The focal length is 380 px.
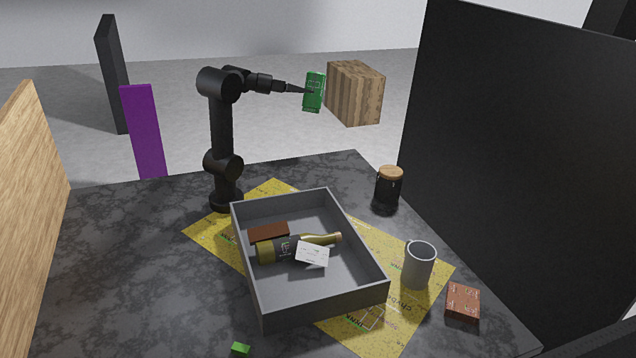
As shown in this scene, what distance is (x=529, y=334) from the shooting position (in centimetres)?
85.7

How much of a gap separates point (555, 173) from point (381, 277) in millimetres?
537

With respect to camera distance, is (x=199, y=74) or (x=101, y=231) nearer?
(x=199, y=74)

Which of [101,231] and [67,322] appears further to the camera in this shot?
[101,231]

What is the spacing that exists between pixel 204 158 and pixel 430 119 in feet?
2.754

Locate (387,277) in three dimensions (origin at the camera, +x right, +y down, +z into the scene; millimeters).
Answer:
(161, 226, 879)

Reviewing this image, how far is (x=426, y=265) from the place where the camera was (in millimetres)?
900

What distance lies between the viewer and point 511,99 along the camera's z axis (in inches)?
42.72

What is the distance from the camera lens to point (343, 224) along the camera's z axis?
3.563 feet

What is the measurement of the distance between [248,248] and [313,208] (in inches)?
10.20

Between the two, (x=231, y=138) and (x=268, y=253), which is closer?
(x=268, y=253)

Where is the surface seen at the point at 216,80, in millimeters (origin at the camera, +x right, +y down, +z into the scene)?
(-256, -248, 961)

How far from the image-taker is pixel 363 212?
3.963ft

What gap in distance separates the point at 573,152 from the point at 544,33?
309 mm

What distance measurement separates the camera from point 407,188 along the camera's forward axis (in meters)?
1.659

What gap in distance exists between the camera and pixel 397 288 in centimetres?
94.9

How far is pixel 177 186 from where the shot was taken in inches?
50.11
